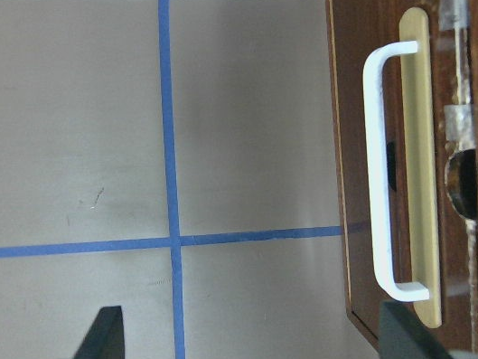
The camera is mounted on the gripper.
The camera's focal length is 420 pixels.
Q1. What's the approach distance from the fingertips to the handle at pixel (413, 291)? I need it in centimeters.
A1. around 11.2 centimeters

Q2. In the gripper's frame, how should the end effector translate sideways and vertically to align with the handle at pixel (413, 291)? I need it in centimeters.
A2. right by 11.6 centimeters, then down by 4.0 centimeters

